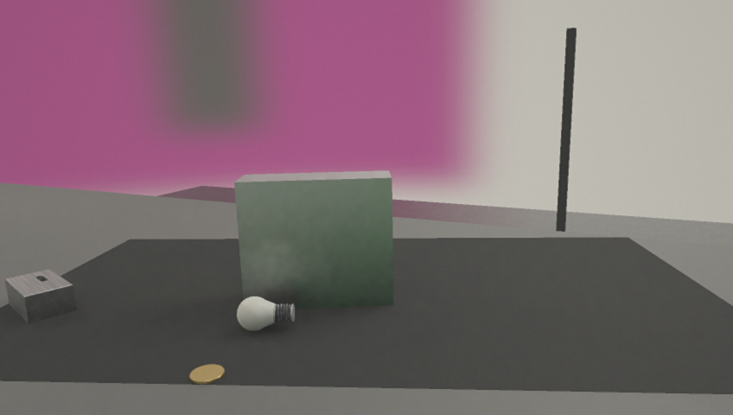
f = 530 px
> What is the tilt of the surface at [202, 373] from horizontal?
0°
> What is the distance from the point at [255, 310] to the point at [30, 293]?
19.3 cm
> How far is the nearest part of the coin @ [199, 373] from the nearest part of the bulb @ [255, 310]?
4.7 cm
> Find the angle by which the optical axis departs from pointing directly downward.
78°
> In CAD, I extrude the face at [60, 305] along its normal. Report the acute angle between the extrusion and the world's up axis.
90°
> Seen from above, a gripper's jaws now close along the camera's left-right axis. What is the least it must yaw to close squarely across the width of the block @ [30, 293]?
45°
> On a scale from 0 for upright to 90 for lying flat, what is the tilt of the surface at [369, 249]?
0°
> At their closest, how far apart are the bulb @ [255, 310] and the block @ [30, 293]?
15.5 cm
